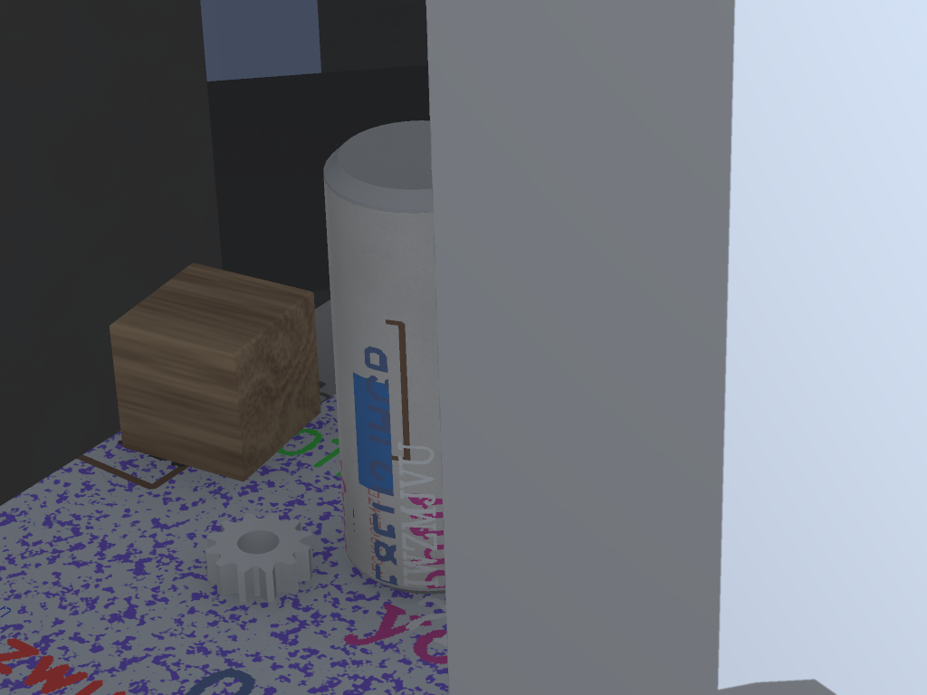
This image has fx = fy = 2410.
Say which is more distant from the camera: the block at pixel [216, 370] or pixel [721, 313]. the block at pixel [216, 370]
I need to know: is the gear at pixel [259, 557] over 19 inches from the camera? yep
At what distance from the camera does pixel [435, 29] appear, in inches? 19.8 inches
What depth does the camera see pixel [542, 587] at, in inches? 22.0 inches
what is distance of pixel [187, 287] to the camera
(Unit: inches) 31.1 inches
